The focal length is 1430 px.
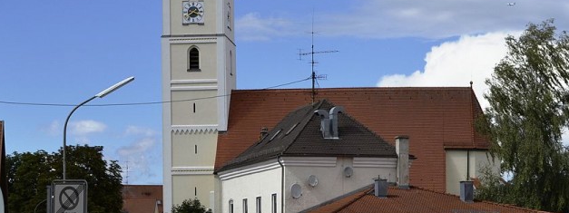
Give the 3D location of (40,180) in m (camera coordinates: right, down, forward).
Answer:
(-12.75, 3.89, 74.95)

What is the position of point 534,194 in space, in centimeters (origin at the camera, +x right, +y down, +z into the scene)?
(1237, 435, 7016)

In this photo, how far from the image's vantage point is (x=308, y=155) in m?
65.0

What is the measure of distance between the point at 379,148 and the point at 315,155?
317cm

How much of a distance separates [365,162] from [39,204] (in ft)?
53.8

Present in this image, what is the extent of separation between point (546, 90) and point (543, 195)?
5.47 metres

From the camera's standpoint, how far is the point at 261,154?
6878 cm

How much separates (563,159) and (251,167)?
15.4 meters

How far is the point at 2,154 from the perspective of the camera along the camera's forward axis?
47.4 m

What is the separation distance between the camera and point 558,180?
2785 inches

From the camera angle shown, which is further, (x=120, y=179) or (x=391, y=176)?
(x=120, y=179)

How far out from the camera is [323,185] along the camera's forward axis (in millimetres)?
65330

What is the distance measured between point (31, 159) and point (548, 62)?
28320 millimetres

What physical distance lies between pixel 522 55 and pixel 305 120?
12.3 m

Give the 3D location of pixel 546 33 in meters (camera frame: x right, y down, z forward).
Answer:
(13.35, -3.70, 72.23)

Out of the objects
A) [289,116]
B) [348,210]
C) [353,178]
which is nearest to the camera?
[348,210]

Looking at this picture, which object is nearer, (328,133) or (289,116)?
(328,133)

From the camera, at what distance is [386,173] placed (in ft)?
217

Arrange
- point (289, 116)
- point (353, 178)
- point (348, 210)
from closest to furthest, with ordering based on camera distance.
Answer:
point (348, 210) → point (353, 178) → point (289, 116)

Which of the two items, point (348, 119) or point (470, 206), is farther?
point (348, 119)

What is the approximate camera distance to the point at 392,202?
187 ft

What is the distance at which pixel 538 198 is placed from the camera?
70031 mm

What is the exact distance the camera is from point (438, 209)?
184ft
